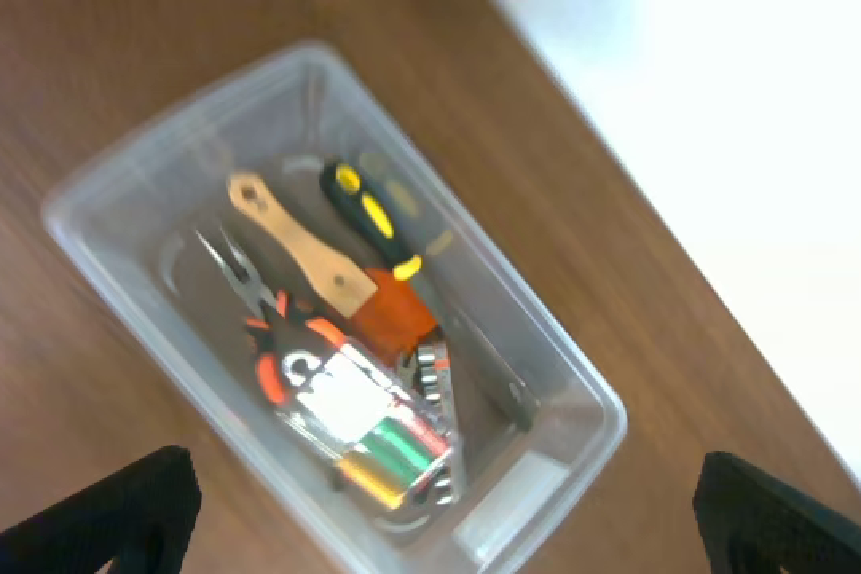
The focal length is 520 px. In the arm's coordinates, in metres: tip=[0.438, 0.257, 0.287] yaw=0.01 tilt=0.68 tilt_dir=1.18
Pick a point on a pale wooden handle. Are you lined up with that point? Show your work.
Pale wooden handle: pixel (343, 286)
Going straight down, the gripper lands at: (329, 407)
Gap right in the image ≈ 0.008 m
Gap up in the image ≈ 0.086 m
Image right, in the arm's axes = (cos(yaw), sin(yaw)) = (cos(0.01), sin(0.01)) = (1.000, 0.010)
Image up, in the arm's axes = (-sin(yaw), cos(yaw)) = (-0.010, 1.000)
Move = gap right × image right + gap up × image up = 0.008 × (1.000, 0.010) + 0.086 × (-0.010, 1.000) = (0.007, 0.086) m
Target = tip + move = (0.438, 0.257) + (0.007, 0.086) = (0.445, 0.343) m
Length of the move = √(0.007² + 0.086²) = 0.086 m
Lined up (within 0.02 m)? 0.086 ≥ 0.02, so no
